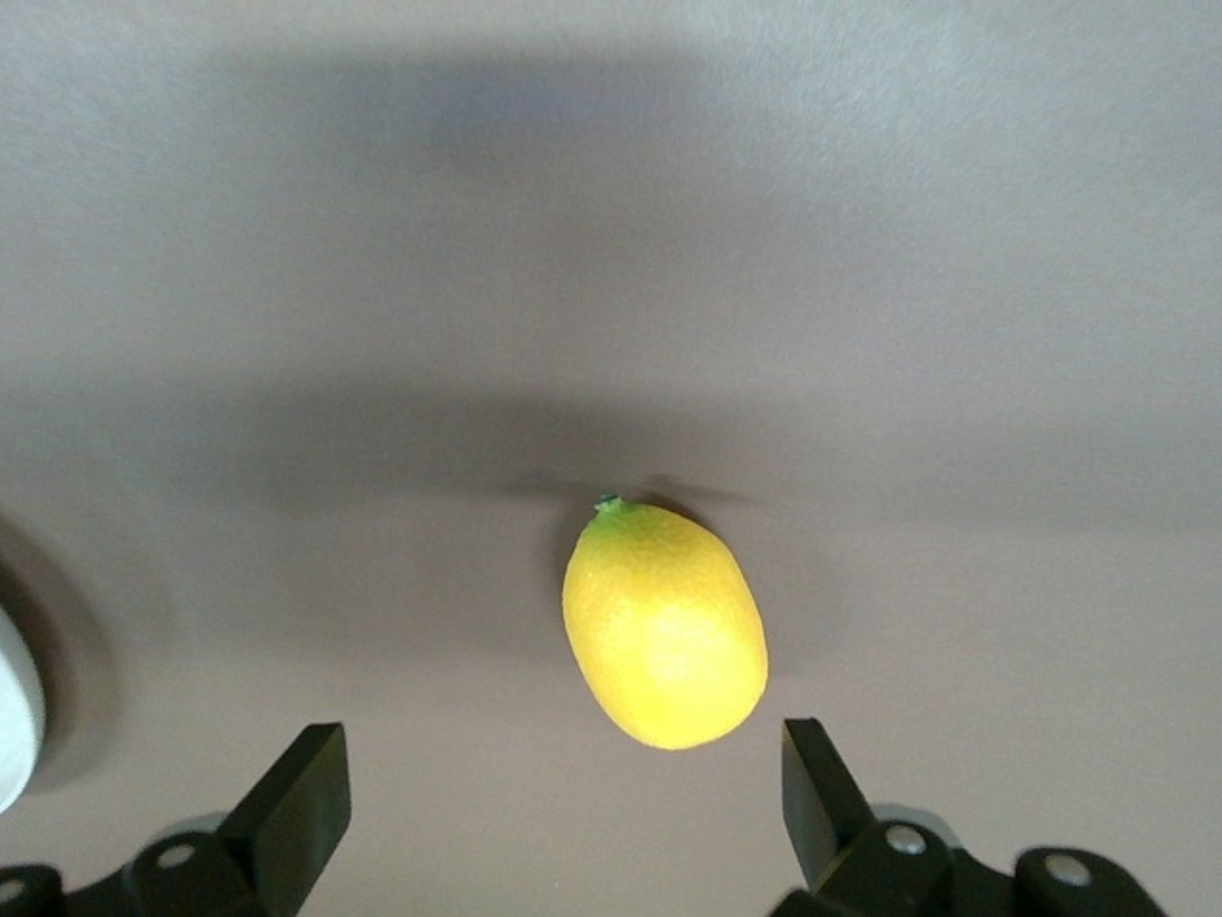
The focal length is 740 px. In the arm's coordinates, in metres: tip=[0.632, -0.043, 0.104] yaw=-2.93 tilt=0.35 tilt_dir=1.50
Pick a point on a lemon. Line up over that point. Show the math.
Lemon: at (663, 629)
Where the gripper would land: (599, 561)
Error right in the picture ≈ 0.020 m
Error up in the picture ≈ -0.013 m
Picture right, in the arm's axes = (cos(yaw), sin(yaw)) = (cos(-2.93), sin(-2.93)) = (-0.978, -0.210)
Picture up, in the arm's axes = (-sin(yaw), cos(yaw)) = (0.210, -0.978)
Move = error right × picture right + error up × picture up = 0.020 × (-0.978, -0.210) + (-0.013) × (0.210, -0.978) = (-0.022, 0.009) m
Target = tip + move = (0.632, -0.043) + (-0.022, 0.009) = (0.610, -0.034) m
Distance to move = √((-0.022)² + 0.009²) = 0.024 m
Lined up before the move (within 0.02 m)? 0.024 ≥ 0.02, so no
